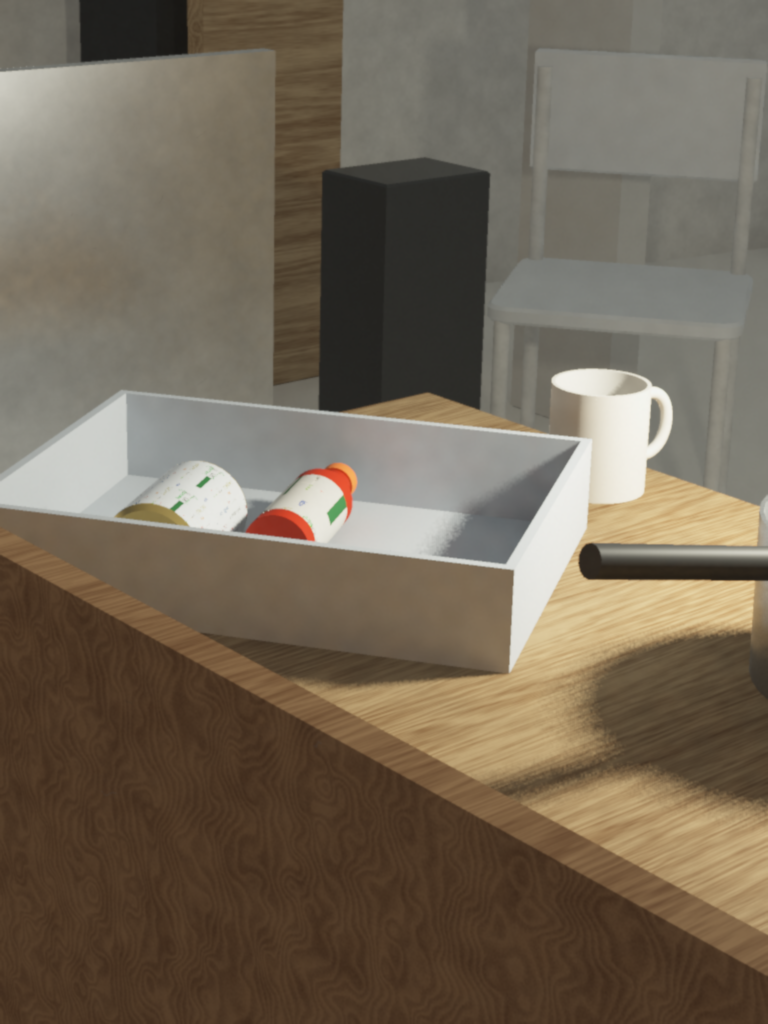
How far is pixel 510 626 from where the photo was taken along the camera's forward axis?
1360 mm

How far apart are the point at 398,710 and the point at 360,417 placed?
0.40 m

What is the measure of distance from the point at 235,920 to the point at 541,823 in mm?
204

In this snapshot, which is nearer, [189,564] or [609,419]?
[189,564]

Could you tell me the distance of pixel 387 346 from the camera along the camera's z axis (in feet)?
10.28

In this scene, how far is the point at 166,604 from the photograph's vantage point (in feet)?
4.67

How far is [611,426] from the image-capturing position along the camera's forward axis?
1.68 m

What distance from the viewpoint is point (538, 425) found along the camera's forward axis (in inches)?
174.09

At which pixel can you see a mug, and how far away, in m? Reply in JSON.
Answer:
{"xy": [610, 427], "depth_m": 1.678}

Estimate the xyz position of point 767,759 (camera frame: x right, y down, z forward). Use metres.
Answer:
(0.237, 0.153, 1.260)

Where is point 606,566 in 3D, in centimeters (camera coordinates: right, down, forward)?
(13.0, 3.2, 118.9)

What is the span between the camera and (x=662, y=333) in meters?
3.46

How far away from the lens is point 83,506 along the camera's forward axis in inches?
64.73

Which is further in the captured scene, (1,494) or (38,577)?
(1,494)

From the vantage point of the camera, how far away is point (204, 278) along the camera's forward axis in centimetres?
210.8

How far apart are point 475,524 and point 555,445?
0.09m

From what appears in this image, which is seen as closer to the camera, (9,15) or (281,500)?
(281,500)

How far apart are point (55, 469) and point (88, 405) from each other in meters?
0.48
